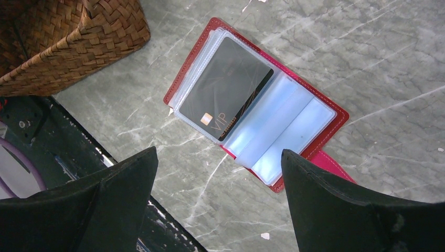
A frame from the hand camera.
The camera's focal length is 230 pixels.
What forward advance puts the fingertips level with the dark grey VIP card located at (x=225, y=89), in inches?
3.2
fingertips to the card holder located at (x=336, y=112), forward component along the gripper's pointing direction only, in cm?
5.3
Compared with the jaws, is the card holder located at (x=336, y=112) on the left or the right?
right
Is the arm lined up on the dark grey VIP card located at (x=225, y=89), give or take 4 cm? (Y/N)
Y
